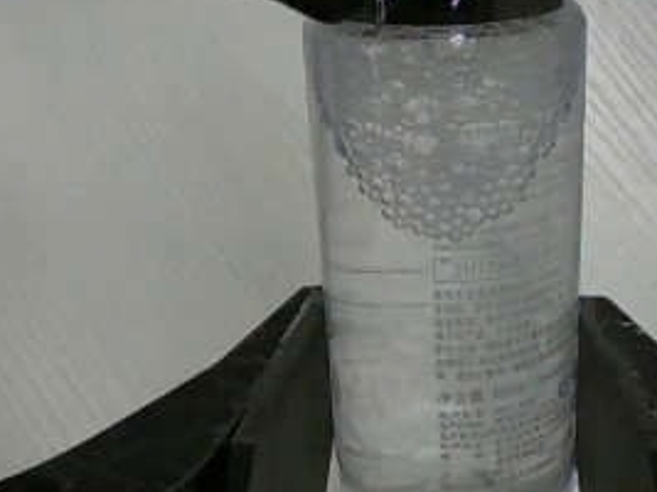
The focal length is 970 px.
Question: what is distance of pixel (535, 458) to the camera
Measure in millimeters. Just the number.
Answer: 130

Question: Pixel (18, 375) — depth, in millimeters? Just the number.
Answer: 348

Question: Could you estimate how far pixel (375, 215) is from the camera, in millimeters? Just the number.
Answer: 119

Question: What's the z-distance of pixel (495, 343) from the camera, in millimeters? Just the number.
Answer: 123

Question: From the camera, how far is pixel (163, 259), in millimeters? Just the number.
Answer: 347

